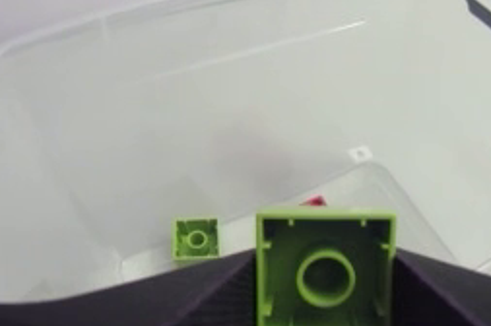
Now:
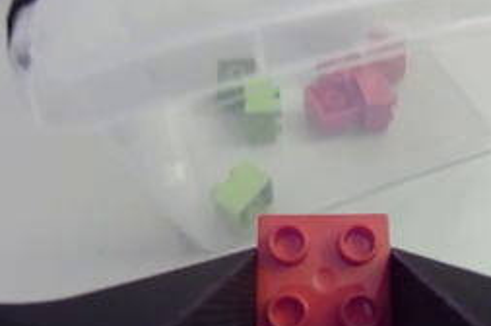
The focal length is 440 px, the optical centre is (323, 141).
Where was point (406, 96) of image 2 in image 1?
hidden
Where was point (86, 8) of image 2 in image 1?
[34, 244]
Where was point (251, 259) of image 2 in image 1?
on the gripper
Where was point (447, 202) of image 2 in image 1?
out of view
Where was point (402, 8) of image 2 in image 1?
out of view
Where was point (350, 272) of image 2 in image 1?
moved
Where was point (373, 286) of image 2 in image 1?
on the gripper
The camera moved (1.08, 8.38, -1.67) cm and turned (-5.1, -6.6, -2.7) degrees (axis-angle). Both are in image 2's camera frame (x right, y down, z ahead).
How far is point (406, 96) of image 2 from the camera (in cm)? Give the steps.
Same point in image 1: hidden, so can't triangulate
Depth by eye ≈ 19.6 cm
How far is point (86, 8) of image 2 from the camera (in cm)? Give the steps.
Same point in image 1: (34, 244)
Lens distortion: too large to triangulate
Depth by eye ≈ 17.6 cm
